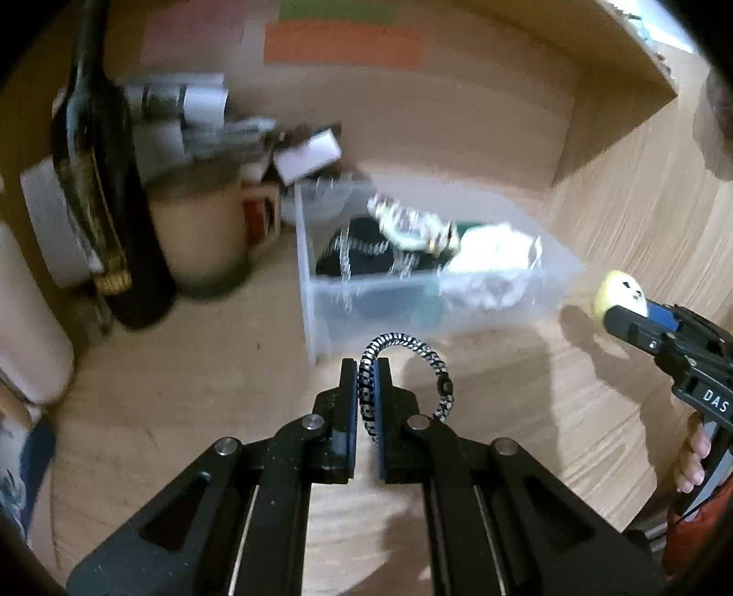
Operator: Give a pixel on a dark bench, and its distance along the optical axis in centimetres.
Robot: Dark bench not found.
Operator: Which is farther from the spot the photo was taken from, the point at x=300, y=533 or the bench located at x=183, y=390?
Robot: The bench located at x=183, y=390.
